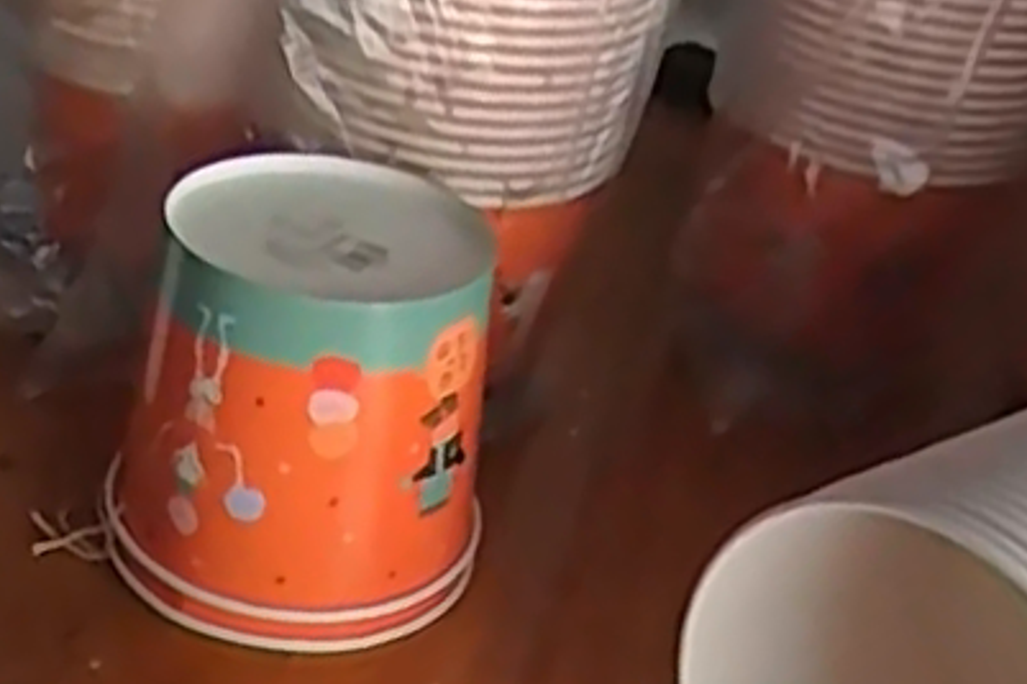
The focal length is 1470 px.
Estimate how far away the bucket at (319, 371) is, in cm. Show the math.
Endpoints: (297, 153), (297, 651)
Physical span ≈ 20.7 cm
Span in pixels = 651 - 153 = 498 px
Depth = focal length × physical span / span in pixels = 1470 × 20.7 / 498 = 61.1 cm
